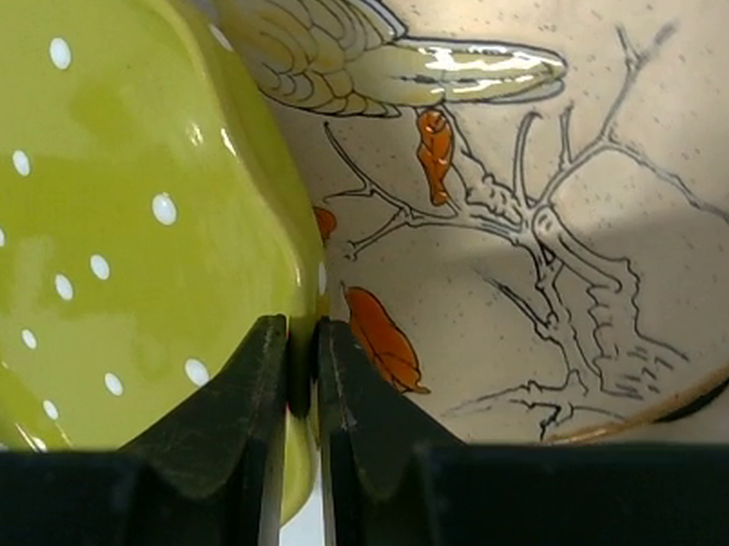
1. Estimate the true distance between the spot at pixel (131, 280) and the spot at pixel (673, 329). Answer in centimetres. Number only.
12.6
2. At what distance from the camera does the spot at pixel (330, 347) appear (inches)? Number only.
4.9
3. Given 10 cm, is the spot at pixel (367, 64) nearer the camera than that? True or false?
False
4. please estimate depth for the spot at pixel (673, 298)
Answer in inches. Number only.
5.7
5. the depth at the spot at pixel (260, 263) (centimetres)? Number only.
15.4
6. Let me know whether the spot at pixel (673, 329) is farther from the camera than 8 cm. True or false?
True
